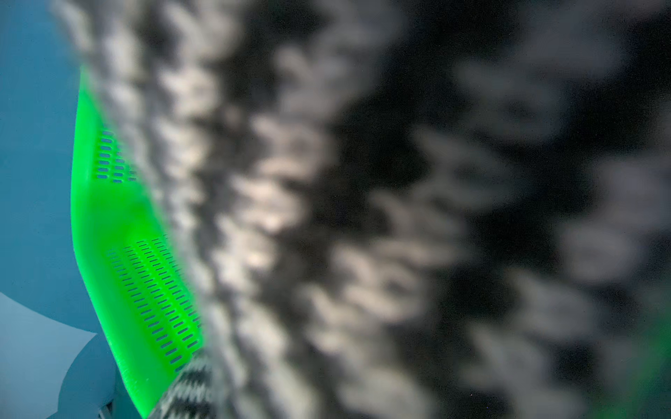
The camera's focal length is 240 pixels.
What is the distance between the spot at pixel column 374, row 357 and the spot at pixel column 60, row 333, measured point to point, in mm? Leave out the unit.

668

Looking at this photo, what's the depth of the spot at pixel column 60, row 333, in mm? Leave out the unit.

423

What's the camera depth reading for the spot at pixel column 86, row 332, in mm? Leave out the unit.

448

